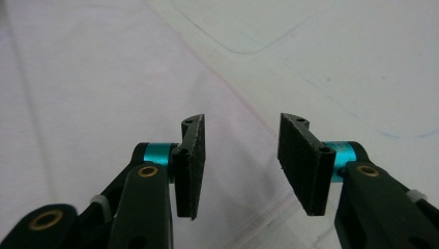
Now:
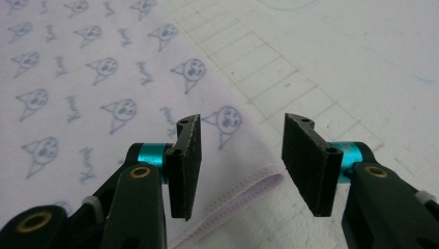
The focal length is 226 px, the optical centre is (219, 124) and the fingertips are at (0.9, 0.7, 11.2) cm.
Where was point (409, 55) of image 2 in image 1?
[373, 105]
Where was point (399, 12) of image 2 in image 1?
[363, 52]
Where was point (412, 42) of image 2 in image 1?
[377, 88]
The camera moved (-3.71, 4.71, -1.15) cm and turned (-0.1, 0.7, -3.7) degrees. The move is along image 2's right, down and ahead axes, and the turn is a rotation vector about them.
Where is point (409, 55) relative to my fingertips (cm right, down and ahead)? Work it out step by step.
Same point in image 1: (373, 105)
Lens distortion: small
Without the rotation = (373, 105) rotated by (0.1, -0.7, 3.7) degrees = (370, 115)
Shift in y = 115 - 55 = 60 px
Pixels from centre = 115 - 124 = -9 px
Depth = (focal length * move down - pixels from centre * move ahead) / shift = (226 * 4.71 - (-9) * (-1.15)) / 60 = (1064.46 - 10.35) / 60 = 1054.11 / 60 = 17.6 cm
Right of the camera: about 15.0 cm
Down from the camera: about -5.4 cm
Offset = (right, down, depth) - fingertips = (15.0, -5.4, 17.6) - (0.9, 0.7, 11.2) = (14.1, -6.1, 6.4) cm
Would the fingertips close on that exact spot? no
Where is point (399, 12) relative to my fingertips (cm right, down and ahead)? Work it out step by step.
Same point in image 1: (363, 52)
Lens distortion: small
Without the rotation = (363, 52) rotated by (0.1, -0.7, 3.7) degrees = (364, 61)
Shift in y = 61 - 12 = 49 px
Pixels from centre = 61 - 124 = -63 px
Depth = (focal length * move down - pixels from centre * move ahead) / shift = (226 * 4.71 - (-63) * (-1.15)) / 49 = (1064.46 - 72.45) / 49 = 992.01 / 49 = 20.2 cm
Right of the camera: about 16.3 cm
Down from the camera: about -10.0 cm
Offset = (right, down, depth) - fingertips = (16.3, -10.0, 20.2) - (0.9, 0.7, 11.2) = (15.4, -10.7, 9.0) cm
Would the fingertips close on that exact spot? no
